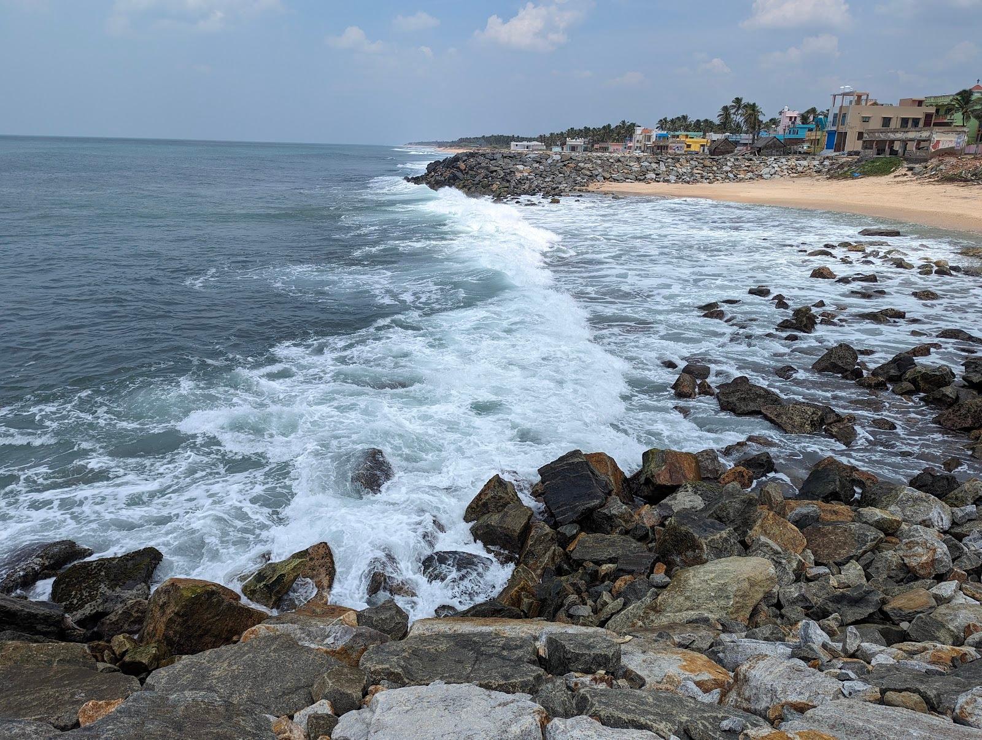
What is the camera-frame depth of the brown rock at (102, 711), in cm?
491.4
